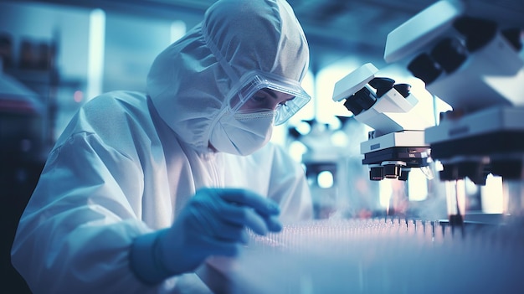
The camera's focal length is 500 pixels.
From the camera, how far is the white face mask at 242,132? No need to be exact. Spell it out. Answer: Ninety-five centimetres.
